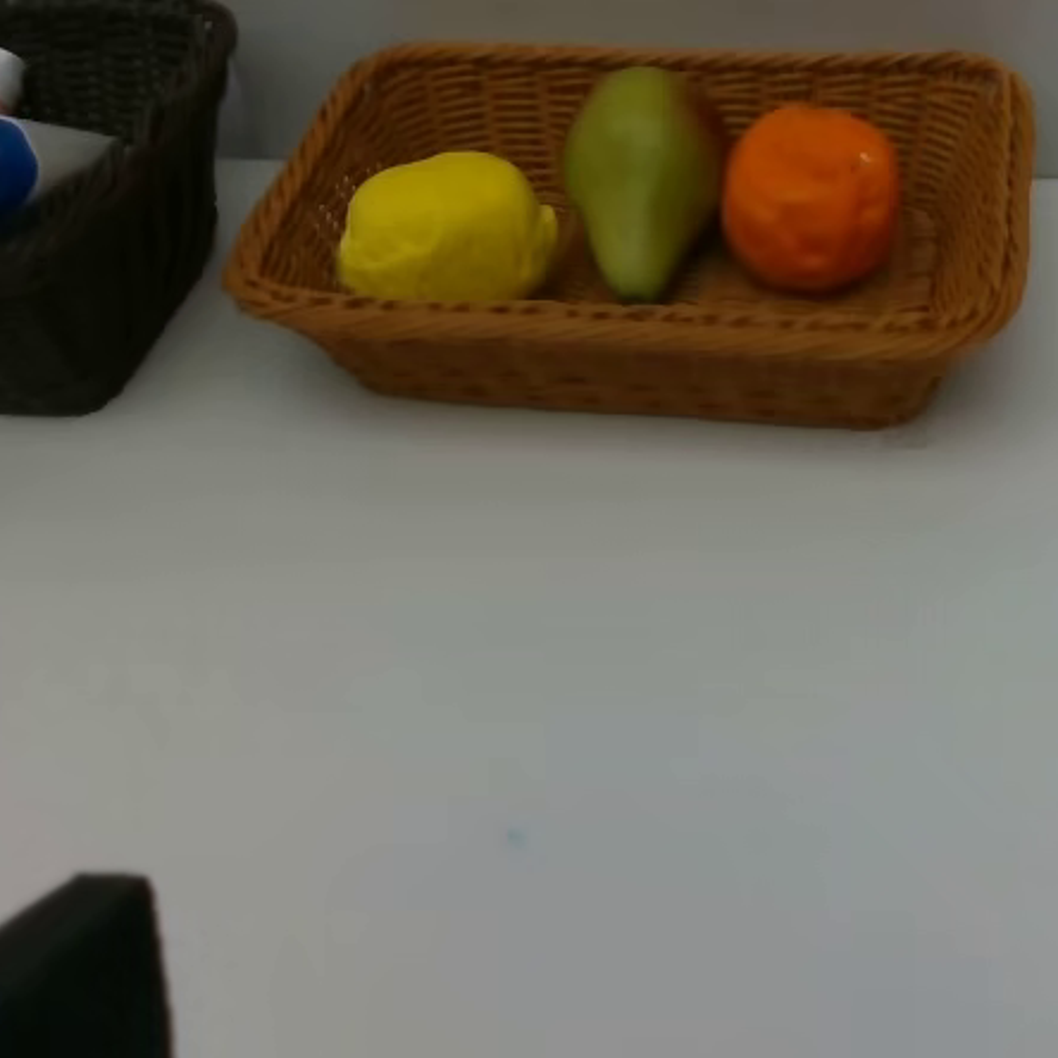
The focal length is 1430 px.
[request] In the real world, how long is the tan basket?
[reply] 300 millimetres or so.
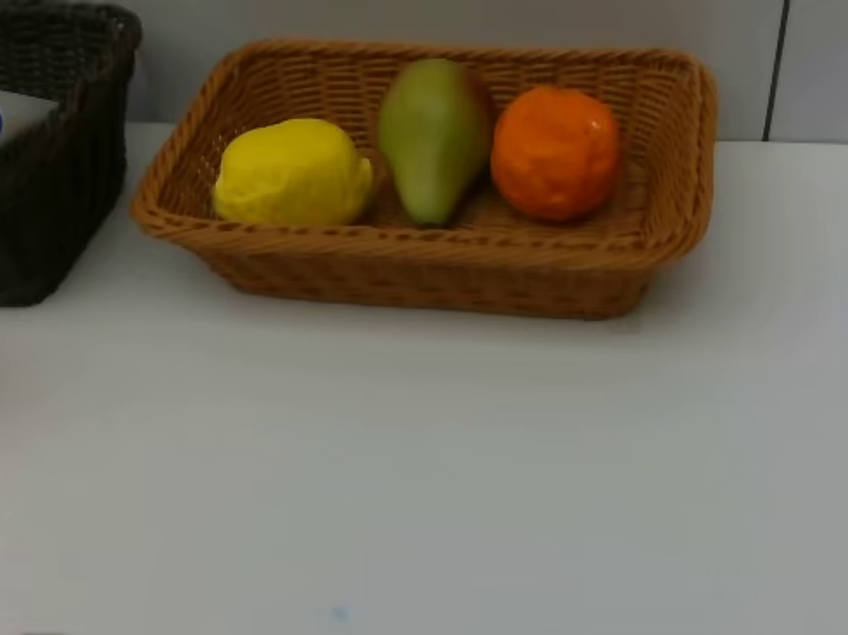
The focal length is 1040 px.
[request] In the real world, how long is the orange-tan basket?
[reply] 300 millimetres or so.
